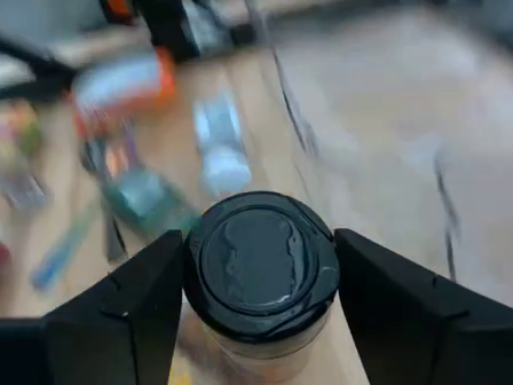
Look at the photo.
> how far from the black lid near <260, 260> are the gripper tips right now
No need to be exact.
9 mm
